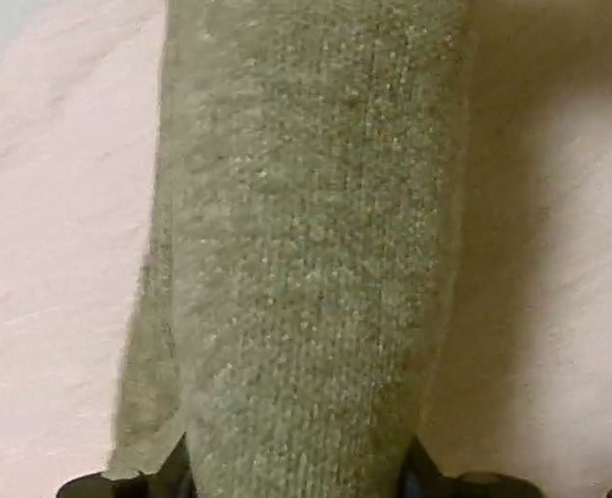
the spot at <371, 255> distance to camera (centimeters) = 11.9
depth at the spot at <409, 110> (centimeters) = 12.3
farthest of the spot at <40, 8> and the spot at <484, 166> = spot at <40, 8>
the spot at <80, 303> depth estimate (centimeters) = 33.4
